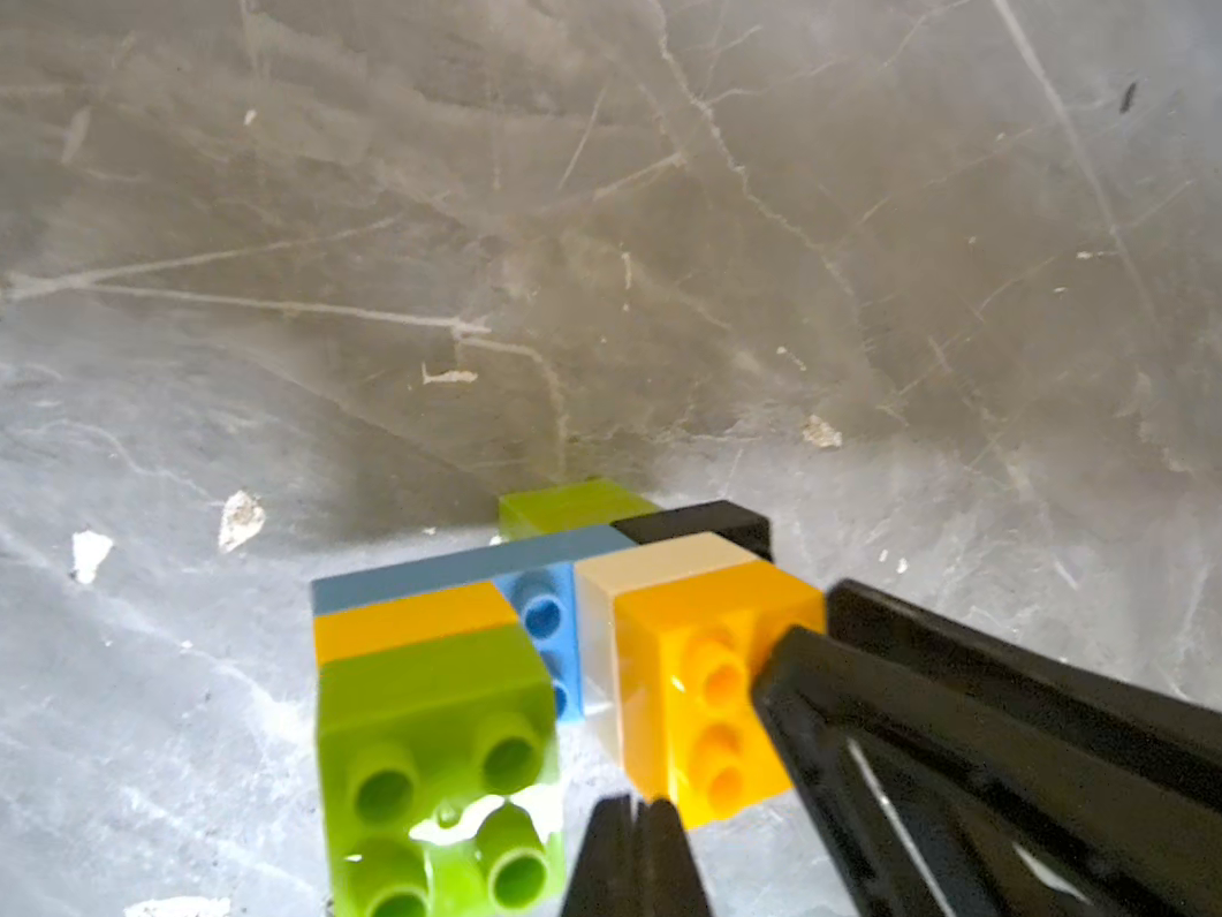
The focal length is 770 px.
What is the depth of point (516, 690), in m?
0.107
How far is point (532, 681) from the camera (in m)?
0.107
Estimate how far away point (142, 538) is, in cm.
17.0
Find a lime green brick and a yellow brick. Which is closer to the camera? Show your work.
Lime green brick: at (534, 505), depth ≈ 19.3 cm
Yellow brick: at (434, 615), depth ≈ 13.0 cm
Compare the depths: 13.0 < 19.3
Closer: yellow brick
